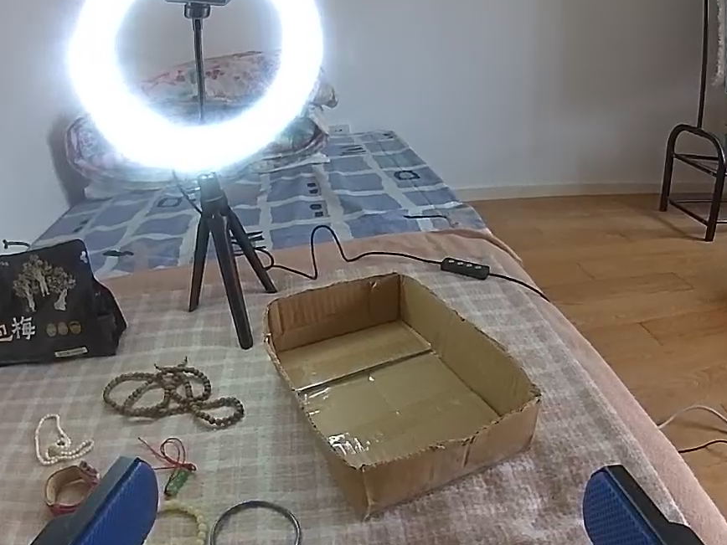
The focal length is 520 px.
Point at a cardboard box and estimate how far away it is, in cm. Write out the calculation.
Location: (410, 400)
Opposite edges: (309, 421), (481, 331)
Apparent span = sqrt((481 - 309)**2 + (421 - 331)**2) = 194 px
True span ~ 17.8 cm
Distance = focal length * true span / apparent span = 520 * 17.8 / 194 = 47.7 cm
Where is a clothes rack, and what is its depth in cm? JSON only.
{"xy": [713, 166], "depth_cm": 158.4}
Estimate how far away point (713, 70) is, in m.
1.474
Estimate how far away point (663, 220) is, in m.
1.734
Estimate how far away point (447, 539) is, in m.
0.342
